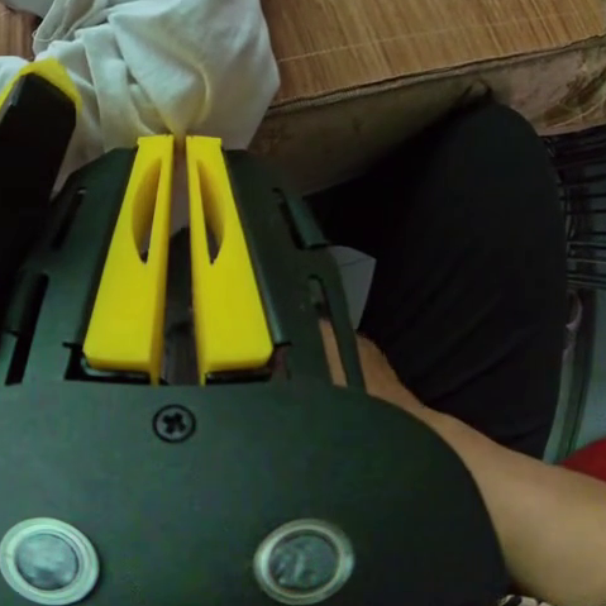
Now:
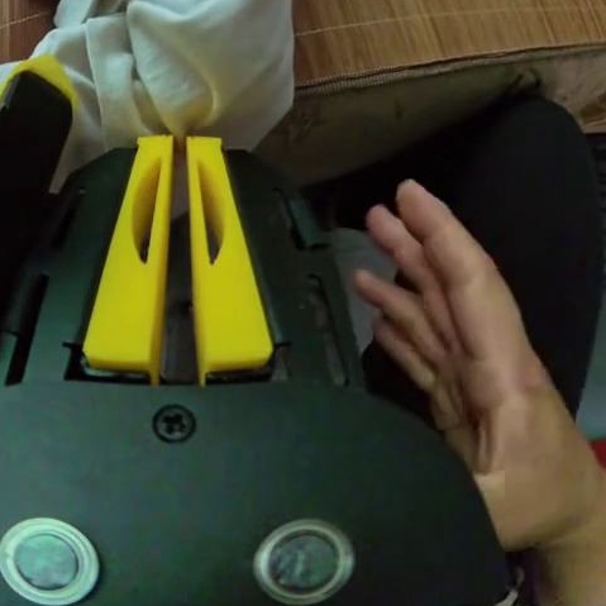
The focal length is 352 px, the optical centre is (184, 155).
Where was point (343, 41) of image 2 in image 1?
[303, 67]
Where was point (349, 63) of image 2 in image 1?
[308, 86]
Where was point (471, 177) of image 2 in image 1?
[428, 179]
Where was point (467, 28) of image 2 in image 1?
[414, 49]
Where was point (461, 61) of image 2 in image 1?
[409, 77]
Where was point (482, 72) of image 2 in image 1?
[431, 86]
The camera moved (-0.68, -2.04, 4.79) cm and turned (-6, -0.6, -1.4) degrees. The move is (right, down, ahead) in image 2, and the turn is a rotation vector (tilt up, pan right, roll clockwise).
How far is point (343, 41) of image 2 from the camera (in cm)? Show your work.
In image 1: (303, 67)
Lens distortion: too large to triangulate
Depth ≈ 23.3 cm
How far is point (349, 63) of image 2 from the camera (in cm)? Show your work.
In image 1: (308, 86)
Lens distortion: too large to triangulate
Depth ≈ 23.1 cm
